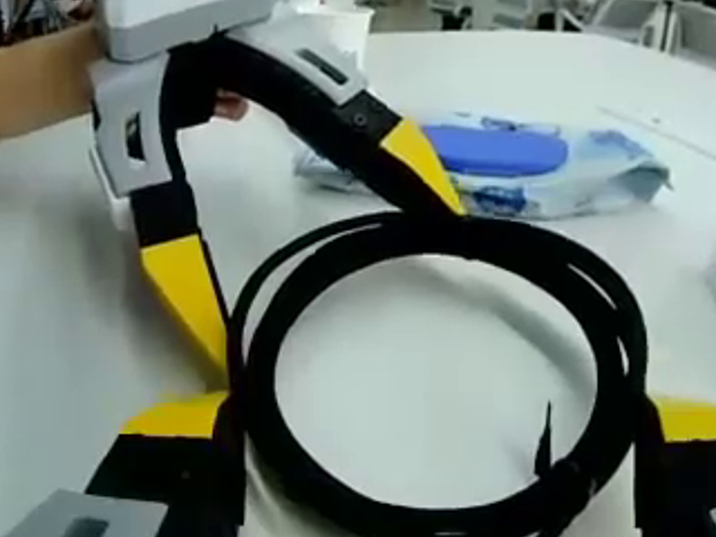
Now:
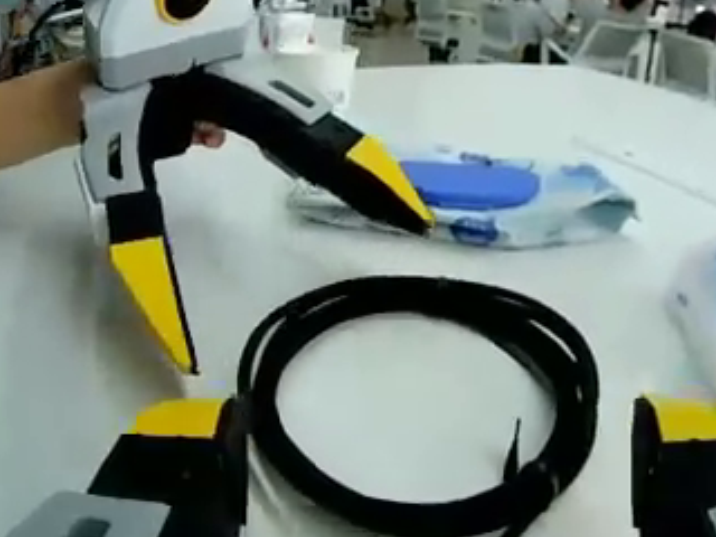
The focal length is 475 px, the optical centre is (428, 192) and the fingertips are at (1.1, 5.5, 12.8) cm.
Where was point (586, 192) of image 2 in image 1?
[619, 159]
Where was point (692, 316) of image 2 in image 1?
out of view
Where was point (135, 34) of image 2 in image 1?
[147, 1]
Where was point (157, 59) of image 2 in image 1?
[174, 26]
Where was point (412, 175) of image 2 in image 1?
[435, 142]
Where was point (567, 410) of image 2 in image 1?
[606, 395]
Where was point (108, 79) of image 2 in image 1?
[119, 51]
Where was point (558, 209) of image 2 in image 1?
[589, 177]
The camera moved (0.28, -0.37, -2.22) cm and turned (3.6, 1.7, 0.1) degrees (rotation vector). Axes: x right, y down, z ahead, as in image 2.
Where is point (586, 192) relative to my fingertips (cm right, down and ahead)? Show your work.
Same point in image 1: (619, 159)
Lens distortion: too large to triangulate
Depth by eye ≈ 28.1 cm
Right of the camera ≈ 9.7 cm
Down from the camera ≈ 0.0 cm
From the fingertips = (right, down, depth) - fingertips = (9.7, 0.0, 28.1) - (1.1, 5.5, 12.8) = (8.6, -5.5, 15.3) cm
Is that point where the fingertips would close? no
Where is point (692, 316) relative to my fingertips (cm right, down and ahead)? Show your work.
Same point in image 1: out of view, so can't triangulate
Depth by eye ≈ 19.2 cm
Right of the camera ≈ 12.3 cm
Down from the camera ≈ 5.8 cm
From the fingertips = (right, down, depth) - fingertips = (12.3, 5.8, 19.2) - (1.1, 5.5, 12.8) = (11.2, 0.3, 6.4) cm
Is that point where the fingertips would close? no
